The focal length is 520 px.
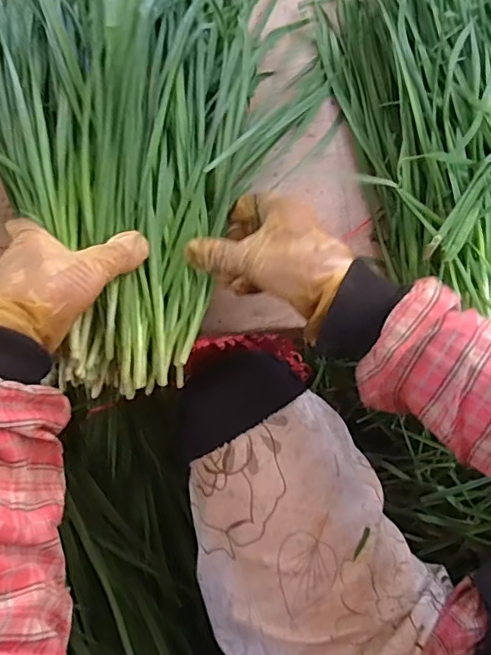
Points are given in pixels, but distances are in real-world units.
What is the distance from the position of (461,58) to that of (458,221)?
0.17 meters

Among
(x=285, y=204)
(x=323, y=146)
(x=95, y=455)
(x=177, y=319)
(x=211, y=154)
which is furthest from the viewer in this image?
(x=95, y=455)

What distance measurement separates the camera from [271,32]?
1.721 feet

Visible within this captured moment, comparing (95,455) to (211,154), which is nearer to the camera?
(211,154)

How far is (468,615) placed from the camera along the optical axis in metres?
0.39

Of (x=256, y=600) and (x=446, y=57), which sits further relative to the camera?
(x=446, y=57)

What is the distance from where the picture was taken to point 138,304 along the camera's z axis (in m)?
0.37

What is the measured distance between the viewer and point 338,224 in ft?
1.54

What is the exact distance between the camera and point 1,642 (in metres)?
0.24

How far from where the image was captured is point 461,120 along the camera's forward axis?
1.438 feet

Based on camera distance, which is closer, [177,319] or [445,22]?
[177,319]

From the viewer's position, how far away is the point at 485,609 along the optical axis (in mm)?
383

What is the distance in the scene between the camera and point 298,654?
387 millimetres

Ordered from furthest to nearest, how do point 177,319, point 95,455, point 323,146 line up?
1. point 95,455
2. point 323,146
3. point 177,319

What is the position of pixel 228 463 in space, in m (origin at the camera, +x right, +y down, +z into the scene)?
(-0.011, 0.103, 0.388)

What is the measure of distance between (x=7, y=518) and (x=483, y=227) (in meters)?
0.38

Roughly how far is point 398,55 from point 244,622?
19.75 inches

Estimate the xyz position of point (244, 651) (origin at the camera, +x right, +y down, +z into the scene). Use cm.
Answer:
(0.1, 27.0, 42.3)

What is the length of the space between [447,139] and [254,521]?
34.5cm

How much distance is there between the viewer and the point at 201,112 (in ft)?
1.46

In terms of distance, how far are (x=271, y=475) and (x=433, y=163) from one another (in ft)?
0.94

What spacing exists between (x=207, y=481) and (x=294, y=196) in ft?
0.86

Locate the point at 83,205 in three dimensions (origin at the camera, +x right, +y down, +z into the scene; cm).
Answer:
(-11.0, -8.4, 37.7)
